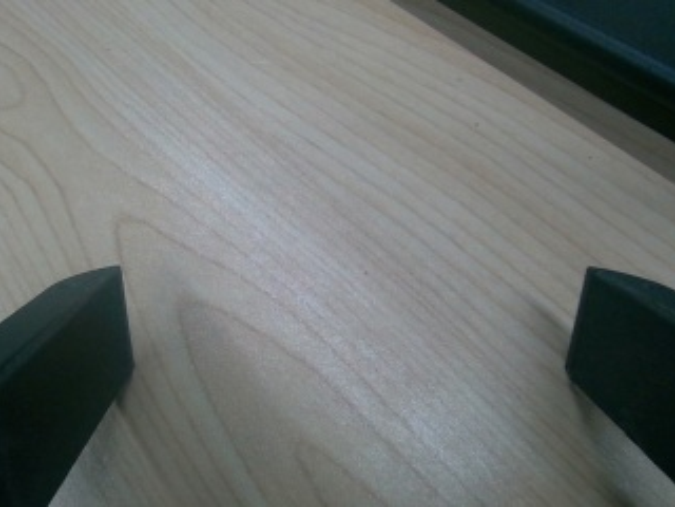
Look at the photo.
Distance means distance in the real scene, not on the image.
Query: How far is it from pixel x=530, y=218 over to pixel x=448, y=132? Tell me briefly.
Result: Approximately 0.034 metres.
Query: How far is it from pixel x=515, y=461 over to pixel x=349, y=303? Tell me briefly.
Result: Approximately 0.048 metres.
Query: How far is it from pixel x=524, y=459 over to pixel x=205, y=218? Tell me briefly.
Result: Approximately 0.092 metres.
